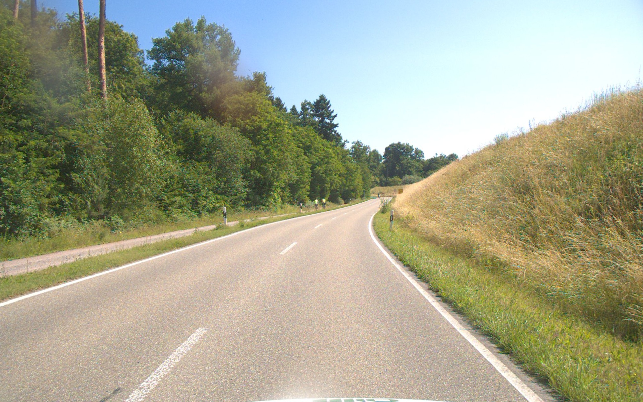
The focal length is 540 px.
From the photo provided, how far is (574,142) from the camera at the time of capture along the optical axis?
17.6 meters

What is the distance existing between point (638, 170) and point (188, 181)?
35.4 metres

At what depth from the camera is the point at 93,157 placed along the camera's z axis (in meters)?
27.4

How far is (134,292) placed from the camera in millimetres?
8562

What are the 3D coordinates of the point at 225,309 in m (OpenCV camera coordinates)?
(-1.40, 1.46, 7.44)

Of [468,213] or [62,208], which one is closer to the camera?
[468,213]

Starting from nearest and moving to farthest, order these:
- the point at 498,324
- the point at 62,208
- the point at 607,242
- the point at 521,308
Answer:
the point at 498,324, the point at 521,308, the point at 607,242, the point at 62,208

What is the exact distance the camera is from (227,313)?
284 inches

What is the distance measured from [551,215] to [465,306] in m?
6.22

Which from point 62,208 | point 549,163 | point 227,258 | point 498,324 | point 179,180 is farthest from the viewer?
point 179,180

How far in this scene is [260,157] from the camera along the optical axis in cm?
5506

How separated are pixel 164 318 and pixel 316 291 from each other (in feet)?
9.24

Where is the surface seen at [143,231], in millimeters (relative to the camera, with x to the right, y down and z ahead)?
(-10012, 1770, 29487)

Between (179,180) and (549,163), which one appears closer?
(549,163)

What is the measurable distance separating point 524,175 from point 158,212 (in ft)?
78.9

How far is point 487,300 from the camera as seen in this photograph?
297 inches

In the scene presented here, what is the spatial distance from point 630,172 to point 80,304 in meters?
11.0

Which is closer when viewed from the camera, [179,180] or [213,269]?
[213,269]

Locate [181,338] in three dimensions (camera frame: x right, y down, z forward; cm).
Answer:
(-160, 147, 593)

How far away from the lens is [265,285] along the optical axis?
9507mm

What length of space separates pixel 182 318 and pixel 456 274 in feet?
17.1

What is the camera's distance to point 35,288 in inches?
337

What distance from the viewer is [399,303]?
8.13 meters
